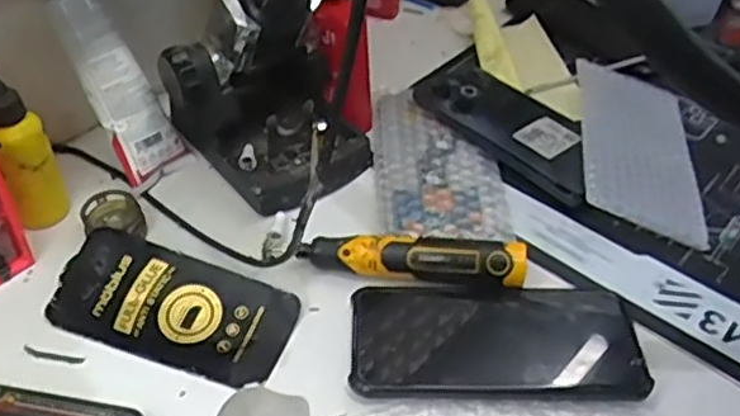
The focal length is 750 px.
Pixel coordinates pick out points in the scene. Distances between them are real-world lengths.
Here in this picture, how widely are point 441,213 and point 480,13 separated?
257mm

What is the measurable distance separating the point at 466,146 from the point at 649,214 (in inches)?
5.51

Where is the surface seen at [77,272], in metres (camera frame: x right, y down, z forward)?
(-0.182, 0.040, 0.468)

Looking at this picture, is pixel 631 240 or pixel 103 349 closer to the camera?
pixel 103 349

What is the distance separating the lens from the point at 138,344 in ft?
1.45

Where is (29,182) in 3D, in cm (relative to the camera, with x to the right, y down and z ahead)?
(-22.1, -1.7, 48.6)

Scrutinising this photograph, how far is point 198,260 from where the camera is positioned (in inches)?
18.71

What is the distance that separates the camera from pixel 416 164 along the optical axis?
1.809 feet

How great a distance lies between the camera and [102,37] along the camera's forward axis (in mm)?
508

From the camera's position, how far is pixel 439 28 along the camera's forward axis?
0.73 metres

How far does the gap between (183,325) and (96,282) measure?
2.52 inches

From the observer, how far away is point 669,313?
46.7 cm

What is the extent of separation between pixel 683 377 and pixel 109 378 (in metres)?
0.33

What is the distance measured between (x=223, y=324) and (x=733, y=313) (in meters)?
0.31

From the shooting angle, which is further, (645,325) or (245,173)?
(245,173)

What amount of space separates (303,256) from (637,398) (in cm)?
21.4

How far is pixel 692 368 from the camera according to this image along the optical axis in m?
0.44

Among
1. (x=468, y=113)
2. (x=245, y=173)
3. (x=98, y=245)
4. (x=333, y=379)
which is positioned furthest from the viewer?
(x=468, y=113)

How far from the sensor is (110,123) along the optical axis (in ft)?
1.69

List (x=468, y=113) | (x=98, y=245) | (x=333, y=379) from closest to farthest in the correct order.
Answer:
(x=333, y=379)
(x=98, y=245)
(x=468, y=113)

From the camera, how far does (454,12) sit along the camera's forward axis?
0.74m

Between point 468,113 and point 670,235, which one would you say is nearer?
point 670,235

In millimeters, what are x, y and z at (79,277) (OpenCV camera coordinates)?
(-181, 43, 466)
